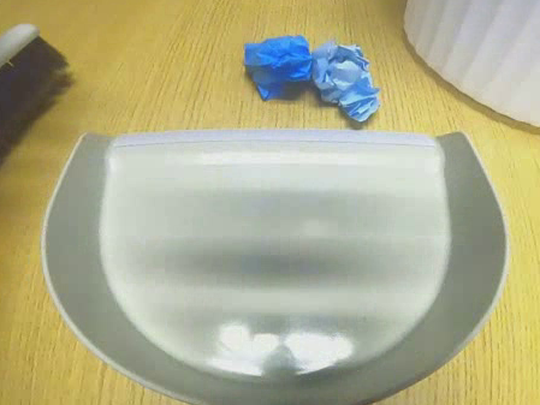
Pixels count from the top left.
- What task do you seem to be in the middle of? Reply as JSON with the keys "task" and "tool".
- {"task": "collecting crumpled paper from the table", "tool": "dustpan"}
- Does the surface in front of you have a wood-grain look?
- Yes, it does
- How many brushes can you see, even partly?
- One brush
- What is the distance between the camera and the trash @ (313, 73)? [centimetres] A rough figure will do. Answer in JSON.
- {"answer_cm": 20}
- Which lies at the greater depth: pixel (22, 255) or pixel (420, 362)? Answer in JSON.
- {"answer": "pixel (22, 255)"}
